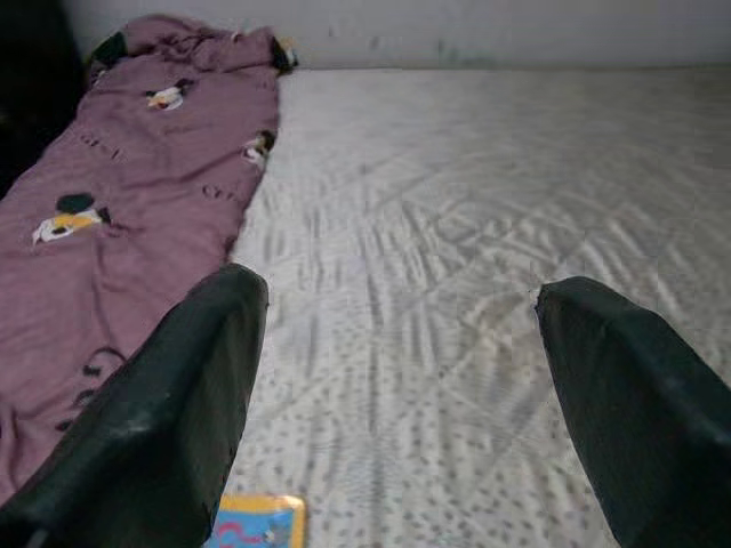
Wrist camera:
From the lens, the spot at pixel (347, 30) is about 49 in away.
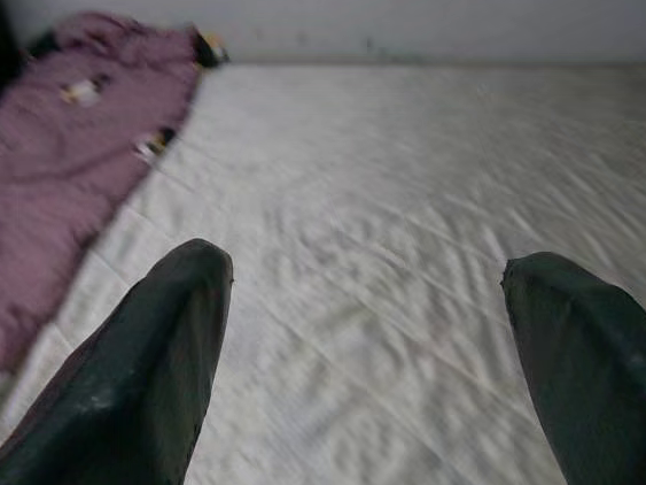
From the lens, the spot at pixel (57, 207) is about 29 in away.
